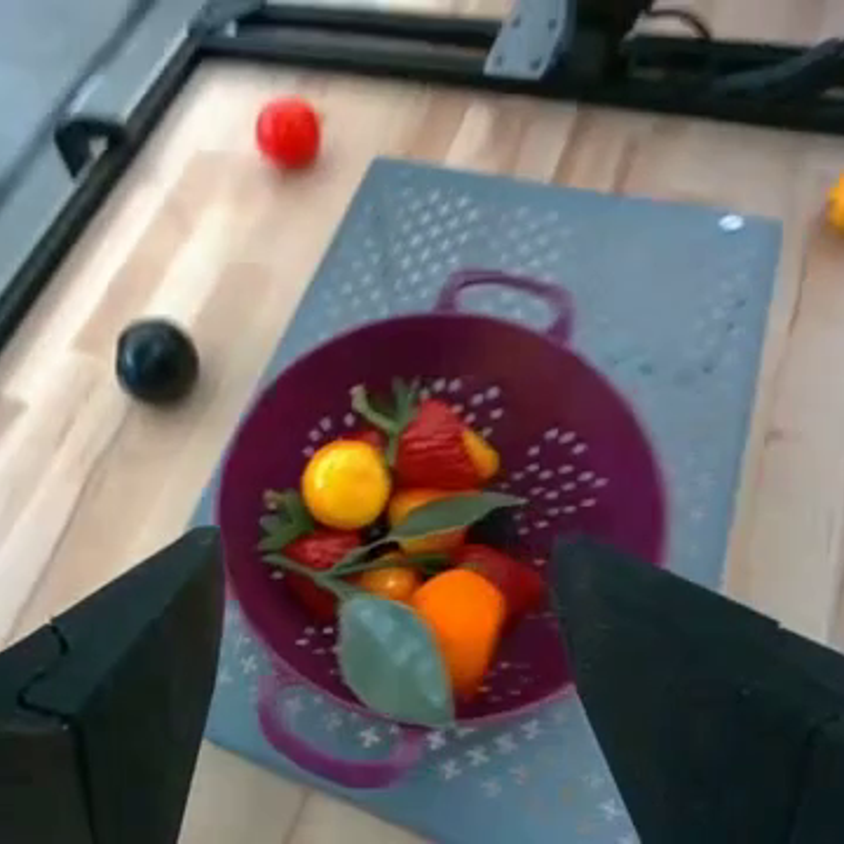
In this wrist-cam shot, is the colander at pixel column 594, row 470 on the left or the right side of the fingers? Answer: right
